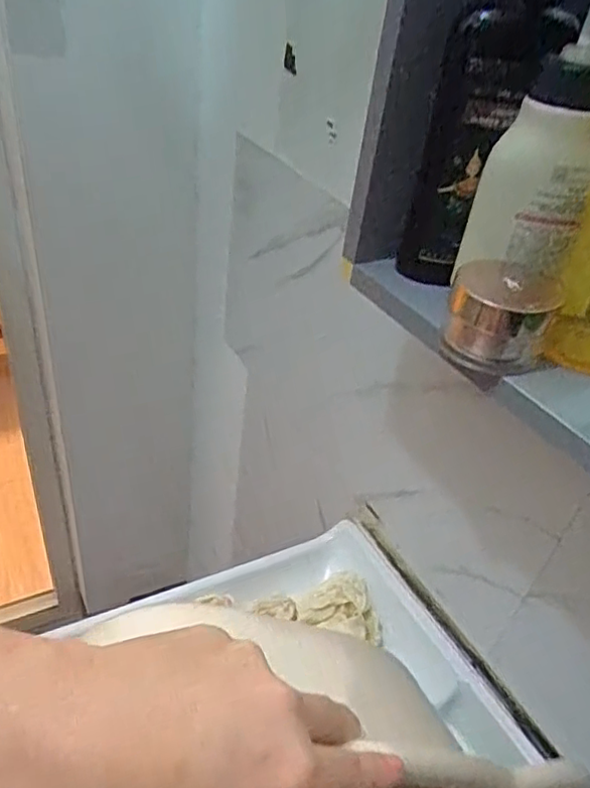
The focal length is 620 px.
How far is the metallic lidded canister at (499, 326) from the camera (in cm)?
36.8
